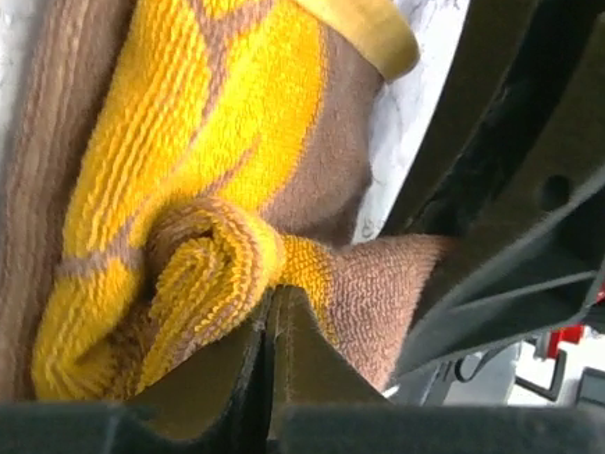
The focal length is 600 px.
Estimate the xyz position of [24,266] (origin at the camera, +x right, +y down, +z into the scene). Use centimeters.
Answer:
(-4.6, 0.7, 10.0)

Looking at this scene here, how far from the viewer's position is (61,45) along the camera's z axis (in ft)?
0.32

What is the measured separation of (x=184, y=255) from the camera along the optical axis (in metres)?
0.11

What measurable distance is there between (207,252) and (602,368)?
299.5cm

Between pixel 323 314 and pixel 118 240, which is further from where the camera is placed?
pixel 323 314

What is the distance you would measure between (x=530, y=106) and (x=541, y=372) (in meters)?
1.83

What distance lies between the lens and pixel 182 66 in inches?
3.91

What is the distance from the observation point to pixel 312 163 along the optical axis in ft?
0.53

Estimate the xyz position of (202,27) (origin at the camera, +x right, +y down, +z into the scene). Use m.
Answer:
(-0.017, -0.033, 0.100)

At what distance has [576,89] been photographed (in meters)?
0.14

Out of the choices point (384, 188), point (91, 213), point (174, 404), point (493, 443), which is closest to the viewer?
point (493, 443)

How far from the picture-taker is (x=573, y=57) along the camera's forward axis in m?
0.16

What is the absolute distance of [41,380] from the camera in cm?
10.4

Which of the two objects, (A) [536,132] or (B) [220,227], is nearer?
(B) [220,227]

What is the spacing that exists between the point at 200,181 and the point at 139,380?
40 millimetres

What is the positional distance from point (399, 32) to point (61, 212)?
0.392ft

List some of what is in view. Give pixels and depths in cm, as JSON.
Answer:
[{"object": "yellow towel", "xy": [181, 160], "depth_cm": 10.7}]

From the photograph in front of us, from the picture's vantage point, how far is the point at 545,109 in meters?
0.17
